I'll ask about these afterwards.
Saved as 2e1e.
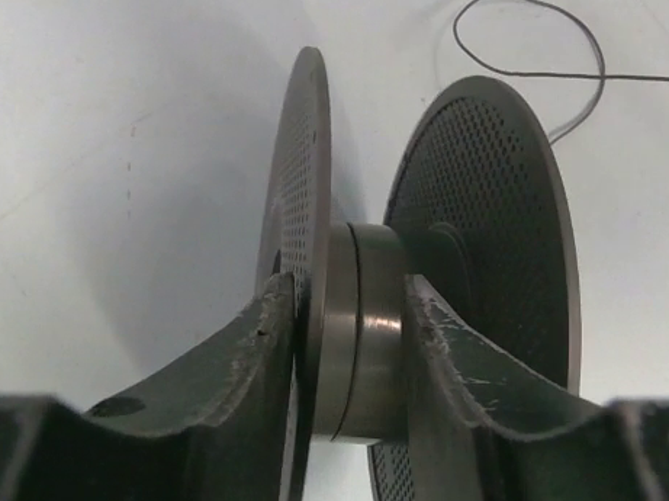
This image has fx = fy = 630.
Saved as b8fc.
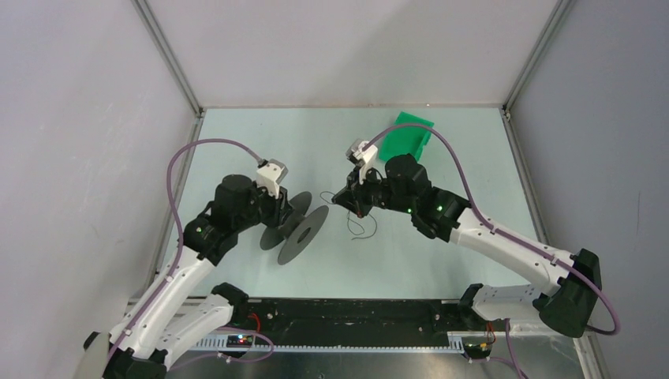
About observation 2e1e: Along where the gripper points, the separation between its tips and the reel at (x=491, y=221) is 3.7 cm.
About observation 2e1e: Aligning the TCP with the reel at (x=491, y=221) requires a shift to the right.
